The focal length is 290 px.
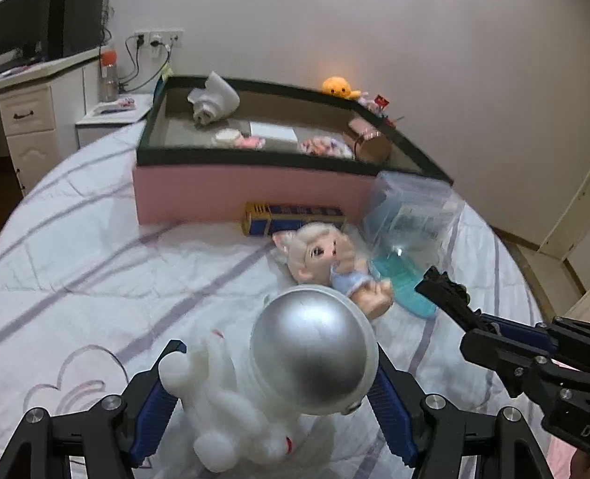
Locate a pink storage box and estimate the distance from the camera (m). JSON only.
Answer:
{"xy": [249, 190], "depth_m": 0.198}

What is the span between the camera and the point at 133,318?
13.0cm

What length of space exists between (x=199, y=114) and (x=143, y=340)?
275 mm

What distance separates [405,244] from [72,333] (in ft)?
0.821

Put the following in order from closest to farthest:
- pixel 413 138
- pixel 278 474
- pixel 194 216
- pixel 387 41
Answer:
1. pixel 278 474
2. pixel 194 216
3. pixel 387 41
4. pixel 413 138

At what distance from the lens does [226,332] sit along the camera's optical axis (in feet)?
0.467

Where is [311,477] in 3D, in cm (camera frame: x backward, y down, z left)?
(-9.5, 10.4, -1.0)

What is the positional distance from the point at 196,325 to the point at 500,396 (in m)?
0.218

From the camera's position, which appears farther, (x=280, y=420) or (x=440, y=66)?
(x=440, y=66)

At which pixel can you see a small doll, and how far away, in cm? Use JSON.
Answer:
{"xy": [334, 260], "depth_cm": 16.4}

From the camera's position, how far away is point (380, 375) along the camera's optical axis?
0.086 m

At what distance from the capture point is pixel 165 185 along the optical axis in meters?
0.174

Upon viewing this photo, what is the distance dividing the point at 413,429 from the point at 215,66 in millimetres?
1481

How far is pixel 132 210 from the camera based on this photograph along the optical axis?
192 mm

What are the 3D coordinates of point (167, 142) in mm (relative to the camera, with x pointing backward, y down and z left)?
(-276, -108, 133)

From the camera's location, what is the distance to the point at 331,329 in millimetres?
82

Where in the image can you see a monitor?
[20, 31]

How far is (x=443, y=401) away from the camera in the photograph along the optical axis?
0.069 meters

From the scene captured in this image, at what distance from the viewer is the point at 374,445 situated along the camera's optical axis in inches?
4.46

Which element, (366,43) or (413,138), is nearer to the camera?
(366,43)
